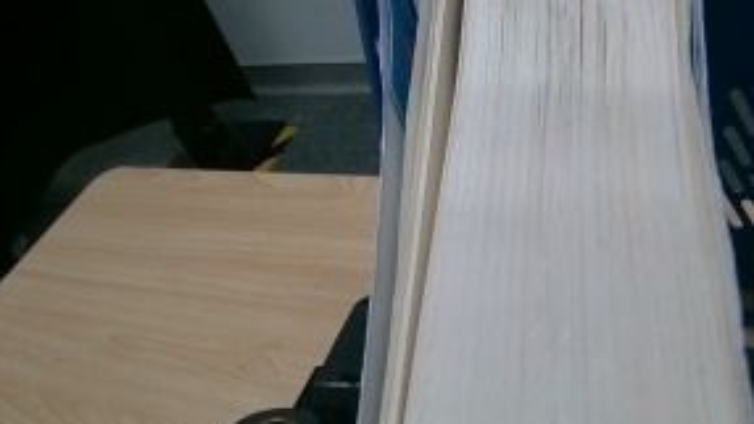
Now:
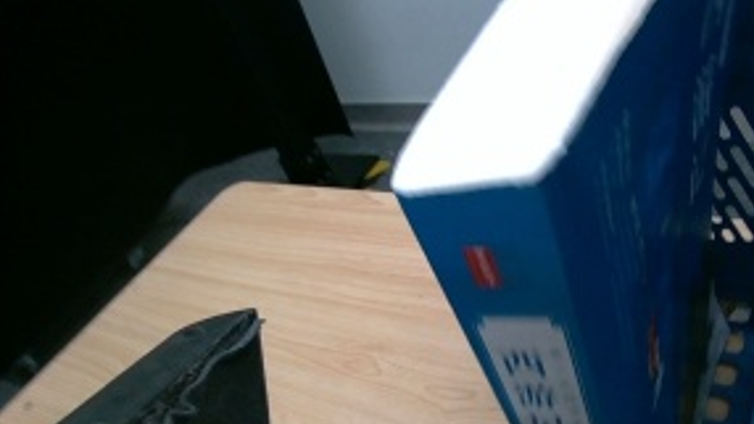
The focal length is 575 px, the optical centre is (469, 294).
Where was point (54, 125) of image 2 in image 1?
out of view
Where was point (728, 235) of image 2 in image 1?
hidden
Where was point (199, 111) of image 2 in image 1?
[75, 81]
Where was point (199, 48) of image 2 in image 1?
[65, 8]
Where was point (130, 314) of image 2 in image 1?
out of view
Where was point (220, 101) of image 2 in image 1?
[99, 68]
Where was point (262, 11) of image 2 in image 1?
out of view
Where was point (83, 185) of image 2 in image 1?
out of view
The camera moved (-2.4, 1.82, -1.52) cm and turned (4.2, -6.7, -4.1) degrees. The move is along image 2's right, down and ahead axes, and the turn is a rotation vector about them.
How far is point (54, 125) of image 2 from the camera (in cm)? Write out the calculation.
Match in image 1: out of view, so can't triangulate
Depth ≈ 126.5 cm
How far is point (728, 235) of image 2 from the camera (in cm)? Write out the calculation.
Match in image 1: hidden, so can't triangulate
Depth ≈ 31.7 cm
